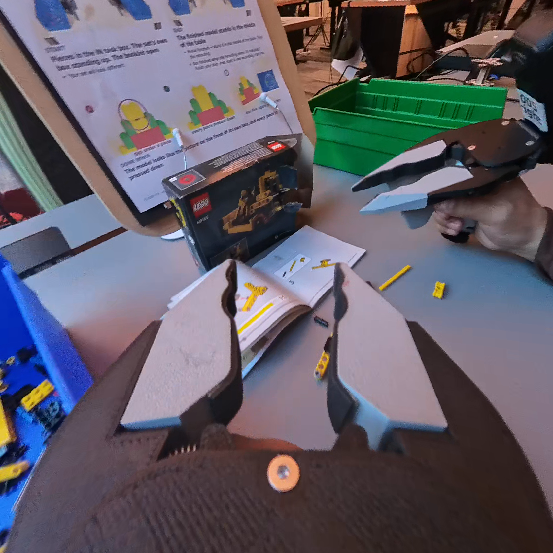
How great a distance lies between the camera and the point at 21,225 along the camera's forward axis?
1.591ft

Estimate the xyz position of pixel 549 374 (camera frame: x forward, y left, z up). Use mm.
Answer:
(221, -242, -87)

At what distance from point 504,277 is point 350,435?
351mm

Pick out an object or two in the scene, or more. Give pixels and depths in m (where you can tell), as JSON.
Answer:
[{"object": "small yellow beam assembly", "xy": [322, 365]}, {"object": "black pin", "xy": [320, 320], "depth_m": 0.280}, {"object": "yellow axle", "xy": [395, 277], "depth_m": 0.311}, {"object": "green bin", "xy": [405, 121]}, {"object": "black set box", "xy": [240, 204], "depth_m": 0.305}, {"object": "instruction board", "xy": [148, 73], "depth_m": 0.307}]

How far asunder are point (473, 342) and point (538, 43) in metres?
0.23

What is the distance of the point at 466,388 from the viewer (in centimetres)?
6.6

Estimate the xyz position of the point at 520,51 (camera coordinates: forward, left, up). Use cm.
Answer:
(19.6, -18.1, 16.4)

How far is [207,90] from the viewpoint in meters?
0.34

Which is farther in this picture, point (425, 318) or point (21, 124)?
point (21, 124)

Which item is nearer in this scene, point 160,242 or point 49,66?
point 49,66

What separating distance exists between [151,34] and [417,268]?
39.9cm

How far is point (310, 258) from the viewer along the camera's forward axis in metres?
0.35

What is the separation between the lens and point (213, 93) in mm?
350

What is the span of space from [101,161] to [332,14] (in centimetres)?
598.8

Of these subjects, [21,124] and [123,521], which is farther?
[21,124]

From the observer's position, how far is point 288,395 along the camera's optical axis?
234mm

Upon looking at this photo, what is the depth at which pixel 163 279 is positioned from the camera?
35.5 centimetres

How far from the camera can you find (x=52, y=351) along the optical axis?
0.18 meters
